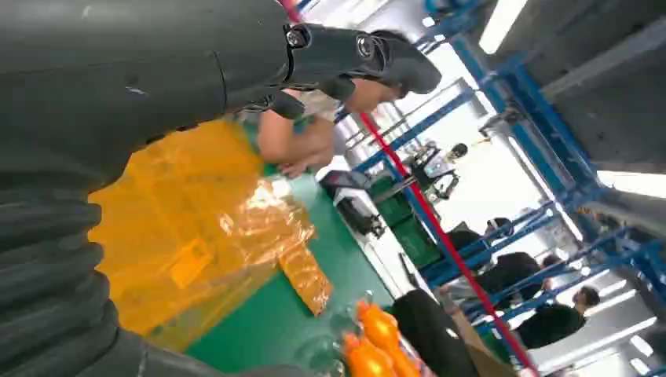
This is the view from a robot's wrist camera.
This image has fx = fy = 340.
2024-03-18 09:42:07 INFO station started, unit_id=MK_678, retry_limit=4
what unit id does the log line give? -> the unit id is MK_678.
How far into the scene is the spot at pixel column 221, row 185, counting from the camera? -> 60.4 centimetres.
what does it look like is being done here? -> it looks like items are being handled or packed with plastic bags at a workstation.
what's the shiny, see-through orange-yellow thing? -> it looks like plastic bags or plastic film.
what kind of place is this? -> it looks like an indoor workshop or factory floor with blue metal frames and bright strip lights.
Say the depth of the spot at column 188, row 228. -> 45.6 centimetres.
